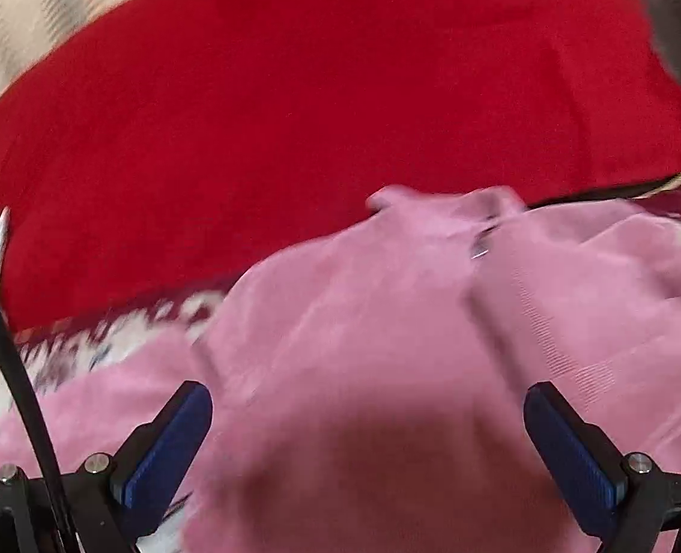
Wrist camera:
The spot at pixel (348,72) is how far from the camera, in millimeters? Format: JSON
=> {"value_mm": 441}
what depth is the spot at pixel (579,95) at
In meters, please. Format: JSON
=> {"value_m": 0.404}
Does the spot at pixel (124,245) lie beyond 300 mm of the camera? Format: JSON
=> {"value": true}
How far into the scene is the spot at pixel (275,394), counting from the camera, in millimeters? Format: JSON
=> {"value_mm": 228}
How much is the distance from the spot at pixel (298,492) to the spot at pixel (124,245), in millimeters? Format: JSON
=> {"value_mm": 444}
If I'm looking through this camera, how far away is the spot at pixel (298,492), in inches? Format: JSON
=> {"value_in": 7.0}
